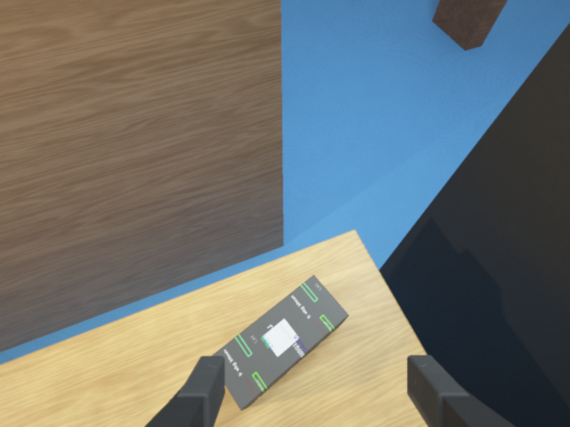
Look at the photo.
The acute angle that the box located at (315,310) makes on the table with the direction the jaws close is 38°.
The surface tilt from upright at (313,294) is 90°.
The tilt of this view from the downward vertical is 29°.
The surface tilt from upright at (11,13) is 0°.
